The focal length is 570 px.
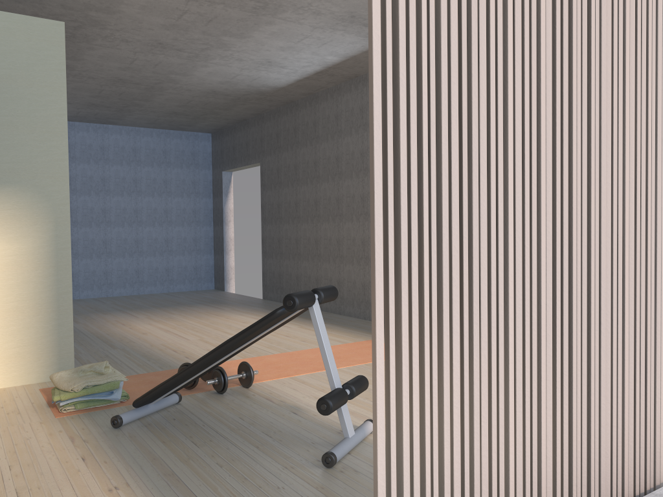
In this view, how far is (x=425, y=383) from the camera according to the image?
3.91ft

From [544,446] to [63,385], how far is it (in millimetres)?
2857

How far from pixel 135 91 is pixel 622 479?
6831 millimetres

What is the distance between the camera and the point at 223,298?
881 cm

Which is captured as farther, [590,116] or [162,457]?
[162,457]

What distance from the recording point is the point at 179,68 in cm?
608

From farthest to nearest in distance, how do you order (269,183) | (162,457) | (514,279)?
(269,183) > (162,457) > (514,279)

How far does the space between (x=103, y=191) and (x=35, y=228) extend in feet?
18.1

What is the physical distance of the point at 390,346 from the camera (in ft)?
3.74

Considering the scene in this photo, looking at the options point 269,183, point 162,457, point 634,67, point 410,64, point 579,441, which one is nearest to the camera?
point 410,64

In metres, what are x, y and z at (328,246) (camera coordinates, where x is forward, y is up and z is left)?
(7.13, 0.03, 0.04)

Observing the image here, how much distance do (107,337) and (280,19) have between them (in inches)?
135

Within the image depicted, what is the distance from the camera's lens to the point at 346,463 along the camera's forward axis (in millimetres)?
2534

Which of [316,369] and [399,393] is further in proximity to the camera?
[316,369]

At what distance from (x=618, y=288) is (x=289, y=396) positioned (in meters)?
2.39

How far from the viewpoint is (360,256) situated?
21.6 ft

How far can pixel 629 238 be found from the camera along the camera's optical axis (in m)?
1.62

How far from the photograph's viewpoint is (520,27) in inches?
52.5

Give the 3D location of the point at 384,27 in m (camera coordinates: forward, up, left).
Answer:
(1.14, 0.44, -0.11)

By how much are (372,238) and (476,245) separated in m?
0.27

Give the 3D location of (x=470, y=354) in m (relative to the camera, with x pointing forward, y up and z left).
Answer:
(1.29, -0.24, -0.31)

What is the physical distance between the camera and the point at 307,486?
2.32m

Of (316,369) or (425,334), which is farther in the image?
(316,369)
